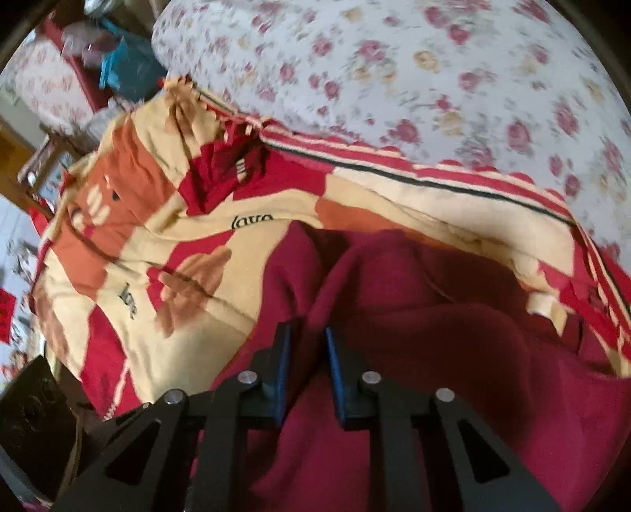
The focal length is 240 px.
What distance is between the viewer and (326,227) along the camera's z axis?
0.709ft

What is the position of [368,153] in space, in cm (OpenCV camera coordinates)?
(6.6, -12.0, 22.5)

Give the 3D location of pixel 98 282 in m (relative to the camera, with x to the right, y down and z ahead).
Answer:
(-0.306, 0.020, 0.259)

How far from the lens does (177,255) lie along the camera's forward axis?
0.895 feet

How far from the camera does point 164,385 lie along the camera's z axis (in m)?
0.179

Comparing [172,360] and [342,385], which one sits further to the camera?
[172,360]

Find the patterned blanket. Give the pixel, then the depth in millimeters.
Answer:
(189,236), 284 millimeters

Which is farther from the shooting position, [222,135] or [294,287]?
[222,135]

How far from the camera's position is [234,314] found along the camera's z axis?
0.195 metres

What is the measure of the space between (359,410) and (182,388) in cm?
17.9

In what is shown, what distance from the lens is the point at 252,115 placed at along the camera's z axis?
26.5 cm

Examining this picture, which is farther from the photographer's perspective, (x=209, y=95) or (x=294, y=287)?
(x=209, y=95)

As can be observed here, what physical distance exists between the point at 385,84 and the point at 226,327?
26.8cm

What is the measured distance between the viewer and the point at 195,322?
7.95 inches

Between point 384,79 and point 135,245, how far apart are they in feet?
1.202

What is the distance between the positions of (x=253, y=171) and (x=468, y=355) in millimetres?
298

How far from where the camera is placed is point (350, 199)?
22.4cm

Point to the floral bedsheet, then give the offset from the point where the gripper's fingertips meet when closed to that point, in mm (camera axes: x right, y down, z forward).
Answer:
(394, 71), offset (83, -222, 29)

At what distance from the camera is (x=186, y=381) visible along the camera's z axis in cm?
17.9
